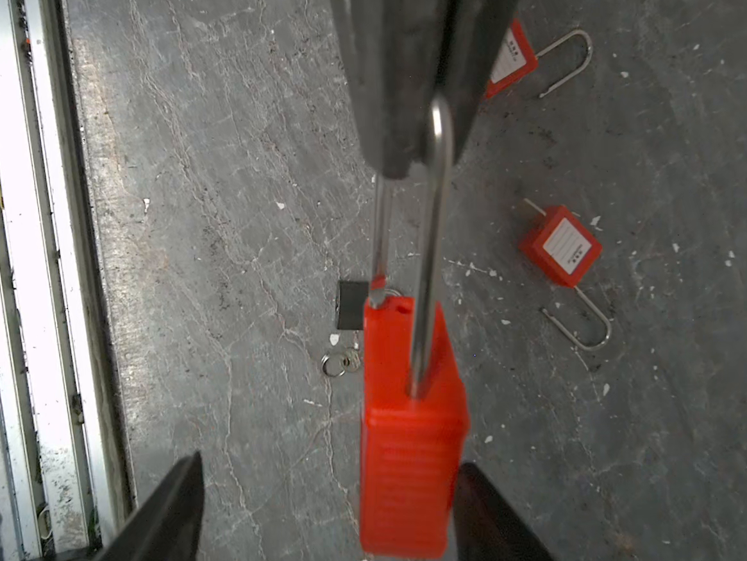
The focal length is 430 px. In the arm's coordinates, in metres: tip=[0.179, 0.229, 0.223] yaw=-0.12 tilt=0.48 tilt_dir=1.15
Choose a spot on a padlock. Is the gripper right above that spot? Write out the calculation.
Padlock: pixel (415, 411)
Where the gripper would land: (276, 306)
Error right in the picture ≈ 0.016 m
Error up in the picture ≈ 0.018 m, after correcting for the viewing angle (in raw pixels, the point is below the landing spot)
Picture right, in the arm's axes = (cos(yaw), sin(yaw)) = (cos(-0.12), sin(-0.12)) = (0.993, -0.120)
Picture up, in the arm's axes = (-sin(yaw), cos(yaw)) = (0.120, 0.993)
Move = error right × picture right + error up × picture up = 0.016 × (0.993, -0.120) + 0.018 × (0.120, 0.993) = (0.018, 0.016) m
Target = tip + move = (0.179, 0.229) + (0.018, 0.016) = (0.197, 0.245) m
Length of the move = √(0.018² + 0.016²) = 0.024 m
Lined up (within 0.02 m)? 0.024 ≥ 0.02, so no
